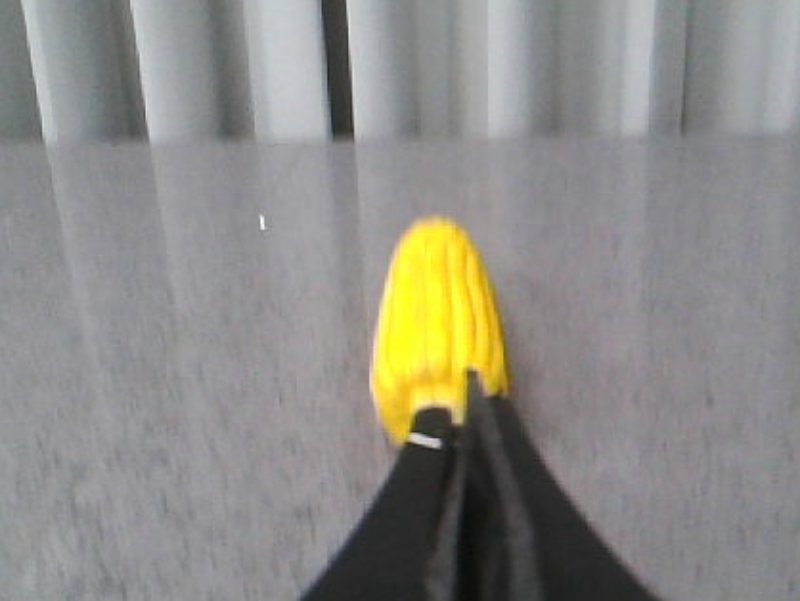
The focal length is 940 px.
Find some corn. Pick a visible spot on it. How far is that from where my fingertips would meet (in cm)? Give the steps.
Where the fingertips would meet: at (475, 475), depth ≈ 11.7 cm
Corn: at (441, 318), depth ≈ 35.3 cm
Ahead = object depth - fingertip depth = 35.3 - 11.7 = 23.6 cm
Right of the fingertips ≈ -0.7 cm
Down from the fingertips ≈ 0.6 cm
Straight-line distance = √(ahead² + right² + down²) = √(23.6² + (-0.7)² + 0.6²) = 23.6 cm
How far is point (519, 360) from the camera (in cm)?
41.6
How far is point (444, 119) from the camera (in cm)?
78.5
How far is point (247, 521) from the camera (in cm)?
31.5
